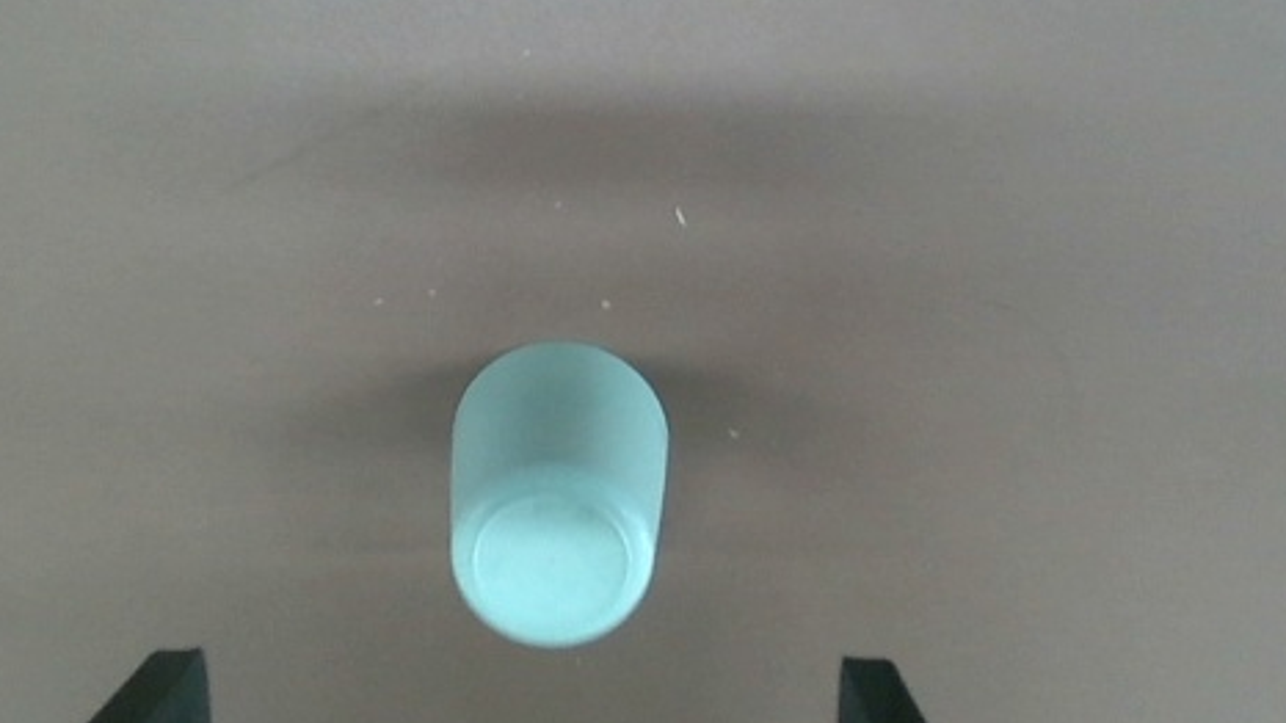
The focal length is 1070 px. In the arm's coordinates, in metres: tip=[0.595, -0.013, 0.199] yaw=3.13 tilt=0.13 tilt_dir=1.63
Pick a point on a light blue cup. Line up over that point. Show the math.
Light blue cup: pixel (558, 434)
Where the gripper would land: (562, 324)
Offset right in the picture ≈ -0.001 m
Offset up in the picture ≈ -0.017 m
Picture right, in the arm's axes = (cos(yaw), sin(yaw)) = (cos(3.13), sin(3.13)) = (-1.000, 0.012)
Picture up, in the arm's axes = (-sin(yaw), cos(yaw)) = (-0.012, -1.000)
Move = offset right × picture right + offset up × picture up = -0.001 × (-1.000, 0.012) + (-0.017) × (-0.012, -1.000) = (0.001, 0.017) m
New position = tip + move = (0.595, -0.013) + (0.001, 0.017) = (0.596, 0.004) m
Length of the move = √(0.001² + 0.017²) = 0.017 m
Lined up before moving (within 0.02 m)? 0.017 < 0.02, so yes
